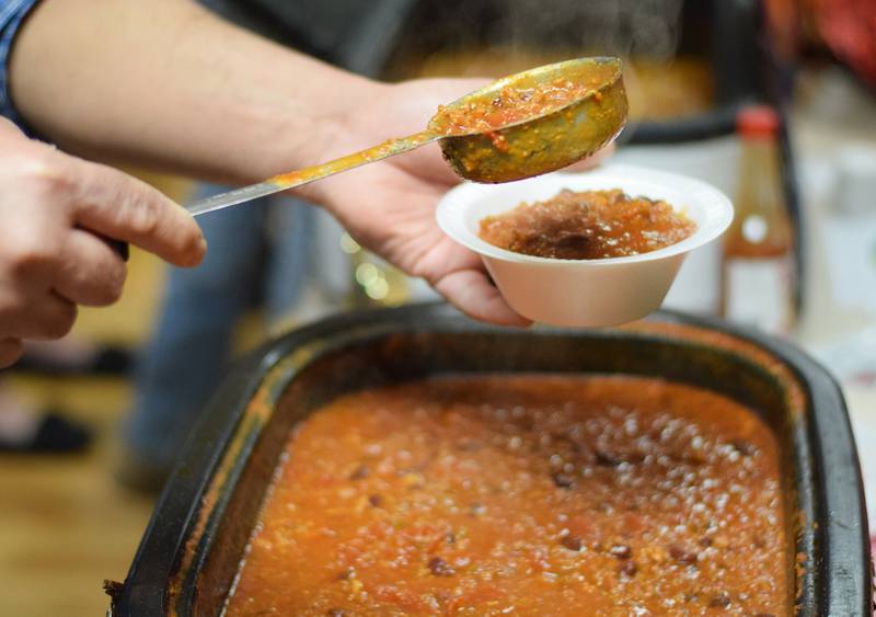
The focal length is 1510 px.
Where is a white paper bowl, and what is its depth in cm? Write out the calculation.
Location: (585, 277)
Opposite edges: (447, 233), (725, 229)
Size in pixels = √((725 - 447)² + (233 - 229)²) = 278 px
Actual size ≈ 14.1 cm
Depth = focal length · actual size / size in pixels = 1510 · 14.1 / 278 = 76.6 cm
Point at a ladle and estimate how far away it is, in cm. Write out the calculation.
Location: (493, 143)
Opposite edges: (187, 208), (624, 96)
Size in pixels = √((624 - 187)² + (208 - 96)²) = 451 px
Actual size ≈ 22.1 cm
Depth = focal length · actual size / size in pixels = 1510 · 22.1 / 451 = 74.0 cm
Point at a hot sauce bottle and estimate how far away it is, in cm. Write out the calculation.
Location: (759, 232)
Opposite edges: (757, 105), (761, 329)
Size in pixels = √((761 - 757)² + (329 - 105)²) = 224 px
Actual size ≈ 15.3 cm
Depth = focal length · actual size / size in pixels = 1510 · 15.3 / 224 = 103.1 cm
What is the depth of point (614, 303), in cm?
76.2
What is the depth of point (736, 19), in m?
1.156
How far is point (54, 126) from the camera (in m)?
0.880
